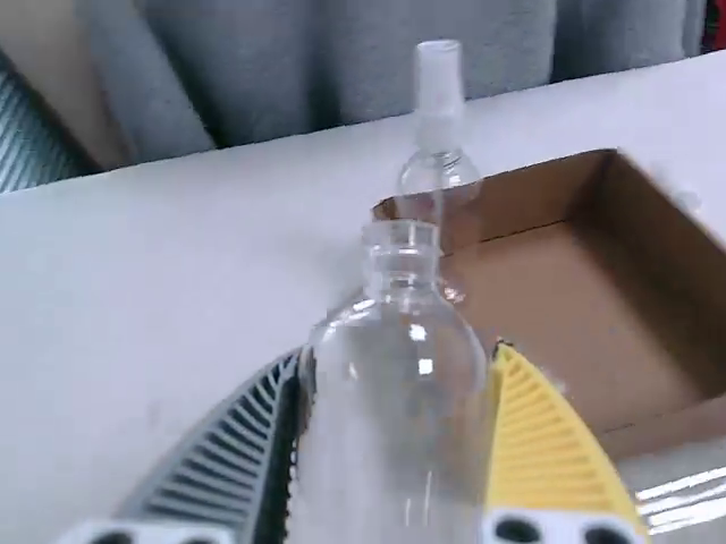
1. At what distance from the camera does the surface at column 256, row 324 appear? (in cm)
The surface at column 256, row 324 sits about 33.0 cm away.
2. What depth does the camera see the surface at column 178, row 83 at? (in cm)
45.7 cm from the camera.
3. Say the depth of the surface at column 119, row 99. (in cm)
Looks like 44.8 cm.
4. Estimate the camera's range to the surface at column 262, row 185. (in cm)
Roughly 43.2 cm.
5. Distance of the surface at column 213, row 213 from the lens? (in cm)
Its depth is about 41.4 cm.
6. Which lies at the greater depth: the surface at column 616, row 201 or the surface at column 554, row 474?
Farther: the surface at column 616, row 201
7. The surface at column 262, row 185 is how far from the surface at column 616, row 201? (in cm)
Approximately 26.9 cm.
